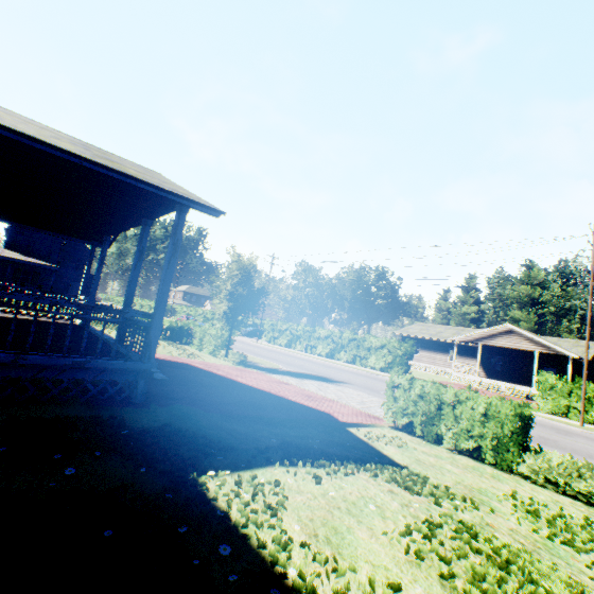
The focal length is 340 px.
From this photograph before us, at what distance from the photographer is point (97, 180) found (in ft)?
22.5

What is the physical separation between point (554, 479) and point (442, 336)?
3660 cm

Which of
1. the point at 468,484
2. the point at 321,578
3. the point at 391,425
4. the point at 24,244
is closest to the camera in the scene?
the point at 321,578

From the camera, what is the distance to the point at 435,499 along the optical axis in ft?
16.1

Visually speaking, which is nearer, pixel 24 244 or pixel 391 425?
pixel 391 425

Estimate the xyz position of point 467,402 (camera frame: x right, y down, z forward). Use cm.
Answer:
(495, 306, 974)

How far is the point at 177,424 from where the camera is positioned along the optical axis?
609cm

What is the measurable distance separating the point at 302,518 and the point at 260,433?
3547 millimetres

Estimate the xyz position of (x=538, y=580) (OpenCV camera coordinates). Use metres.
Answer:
(2.30, 2.70, 3.22)

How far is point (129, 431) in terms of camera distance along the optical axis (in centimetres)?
545

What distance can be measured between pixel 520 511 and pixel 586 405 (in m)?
20.6

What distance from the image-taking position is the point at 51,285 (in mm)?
39457

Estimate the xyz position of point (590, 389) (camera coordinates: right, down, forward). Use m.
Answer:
(18.07, 5.72, 20.39)

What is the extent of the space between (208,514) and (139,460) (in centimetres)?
154

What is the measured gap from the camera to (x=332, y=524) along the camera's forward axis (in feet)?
12.2

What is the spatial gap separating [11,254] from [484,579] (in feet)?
161

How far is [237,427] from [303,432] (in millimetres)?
2217

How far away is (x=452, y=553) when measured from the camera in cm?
344

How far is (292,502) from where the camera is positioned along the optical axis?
13.3 ft

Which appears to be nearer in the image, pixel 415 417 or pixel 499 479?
pixel 499 479

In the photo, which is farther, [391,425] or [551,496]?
[391,425]

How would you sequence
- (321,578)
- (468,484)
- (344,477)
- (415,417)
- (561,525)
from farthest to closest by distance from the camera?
(415,417) > (468,484) > (561,525) > (344,477) > (321,578)

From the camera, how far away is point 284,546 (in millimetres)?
3174
